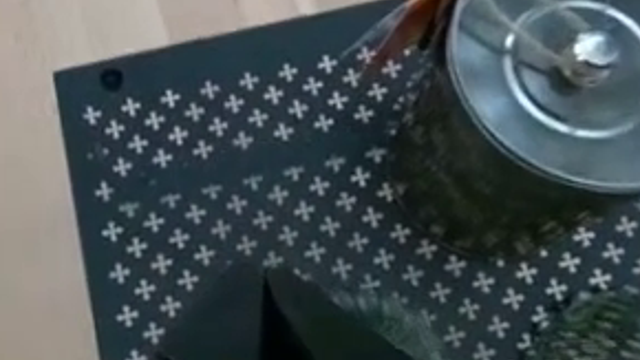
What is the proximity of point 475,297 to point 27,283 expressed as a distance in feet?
0.810

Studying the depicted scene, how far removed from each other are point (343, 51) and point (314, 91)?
0.021m

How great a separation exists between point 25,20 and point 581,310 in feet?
1.158

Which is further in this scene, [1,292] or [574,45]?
[1,292]

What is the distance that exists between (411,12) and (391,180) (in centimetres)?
8.8

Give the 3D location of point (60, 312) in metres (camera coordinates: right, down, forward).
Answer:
(-0.144, 0.074, 0.380)

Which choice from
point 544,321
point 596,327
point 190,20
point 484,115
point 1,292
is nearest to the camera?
point 484,115

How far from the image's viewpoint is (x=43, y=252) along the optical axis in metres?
0.389

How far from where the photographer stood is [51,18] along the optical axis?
43.2 centimetres

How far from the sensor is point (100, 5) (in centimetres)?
43.8

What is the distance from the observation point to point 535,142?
0.643 feet

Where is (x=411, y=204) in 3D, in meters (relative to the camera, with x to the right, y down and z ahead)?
(0.032, 0.009, 0.269)

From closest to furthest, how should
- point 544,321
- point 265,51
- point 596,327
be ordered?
point 596,327 → point 544,321 → point 265,51

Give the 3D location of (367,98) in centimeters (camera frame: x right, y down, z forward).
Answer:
(1.7, -3.2, 28.8)

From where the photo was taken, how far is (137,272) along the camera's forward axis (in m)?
0.258

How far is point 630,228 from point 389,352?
0.229 meters

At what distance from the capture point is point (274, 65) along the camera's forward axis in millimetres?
288

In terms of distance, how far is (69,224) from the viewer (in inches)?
15.56

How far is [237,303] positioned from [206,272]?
0.176 m

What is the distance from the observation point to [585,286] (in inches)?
10.83

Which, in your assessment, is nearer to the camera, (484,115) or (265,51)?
(484,115)

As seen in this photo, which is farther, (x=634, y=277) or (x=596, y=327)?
(x=634, y=277)

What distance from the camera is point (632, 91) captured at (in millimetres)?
203
